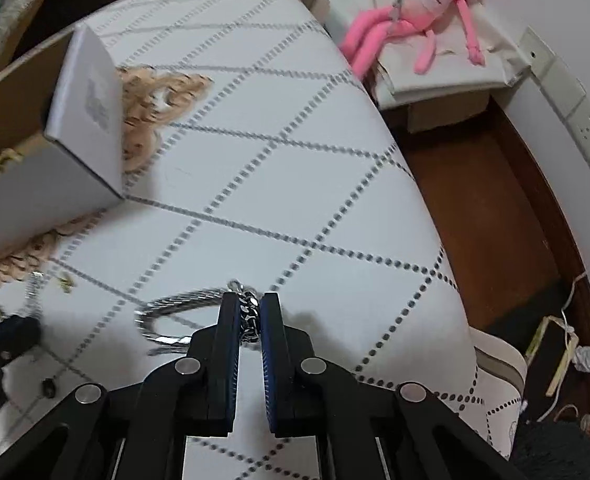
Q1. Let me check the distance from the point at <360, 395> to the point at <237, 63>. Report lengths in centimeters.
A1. about 22.1 centimeters

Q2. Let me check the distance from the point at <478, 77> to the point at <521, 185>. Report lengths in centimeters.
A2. about 28.6 centimeters

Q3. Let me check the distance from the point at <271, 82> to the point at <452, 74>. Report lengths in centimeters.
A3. about 46.5 centimeters

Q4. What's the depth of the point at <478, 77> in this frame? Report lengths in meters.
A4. about 0.480 meters

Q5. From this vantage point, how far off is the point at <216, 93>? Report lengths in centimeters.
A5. about 19.8 centimeters

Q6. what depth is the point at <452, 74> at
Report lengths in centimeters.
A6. about 48.4 centimeters

